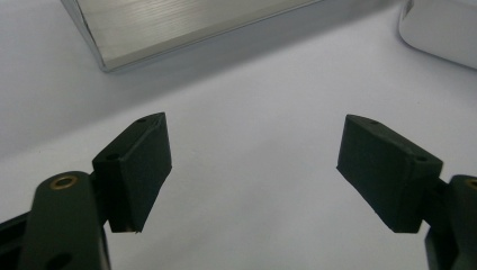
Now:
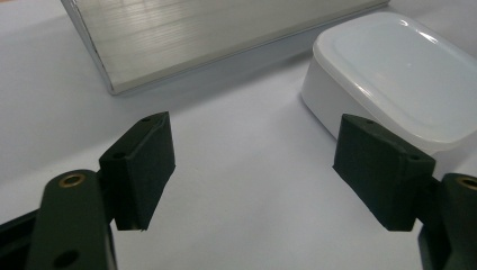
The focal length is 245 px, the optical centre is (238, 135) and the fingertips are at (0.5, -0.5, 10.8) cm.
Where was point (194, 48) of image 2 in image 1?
[193, 21]
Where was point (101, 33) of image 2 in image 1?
[91, 4]
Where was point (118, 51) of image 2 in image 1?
[110, 23]
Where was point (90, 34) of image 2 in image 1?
[80, 6]
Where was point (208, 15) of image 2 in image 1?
out of view
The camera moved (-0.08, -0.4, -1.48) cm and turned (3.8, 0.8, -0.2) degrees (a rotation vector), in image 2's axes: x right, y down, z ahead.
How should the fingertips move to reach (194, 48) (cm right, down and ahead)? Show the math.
Same point in image 1: (193, 21)
Lens distortion: small
Corrected for the turn = (193, 21) rotated by (-3.8, -0.8, 0.2) degrees = (191, 40)
Parallax in y = 40 - 48 = -8 px, too small to triangulate
Depth ~ 25.2 cm
Right of the camera = (x - centre x) * depth / focal length = (194 - 238) * 25.2 / 245 = -4.5 cm
Down from the camera = (y - centre y) * depth / focal length = (48 - 135) * 25.2 / 245 = -8.9 cm
From the fingertips = (right, down, depth) - fingertips = (-4.5, -8.9, 25.2) - (0.5, -0.5, 10.8) = (-5.0, -8.4, 14.4) cm
Between the fingers? no
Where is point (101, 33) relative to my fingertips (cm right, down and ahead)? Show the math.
Same point in image 1: (91, 4)
Lens distortion: small
Corrected for the turn = (91, 4) rotated by (-3.8, -0.8, 0.2) degrees = (92, 23)
Parallax in y = 23 - 33 = -10 px
Pixels from centre = 23 - 135 = -112 px
Depth = (focal length * move down - pixels from centre * move ahead) / parallax = (245 * (-0.4) - (-112) * (-1.48)) / (-10) = (-98 - 165.76) / (-10) = -263.76 / (-10) = 26.4 cm
Right of the camera ~ -14.9 cm
Down from the camera ~ -11.1 cm
From the fingertips = (right, down, depth) - fingertips = (-14.9, -11.1, 26.4) - (0.5, -0.5, 10.8) = (-15.4, -10.6, 15.6) cm
Between the fingers? no
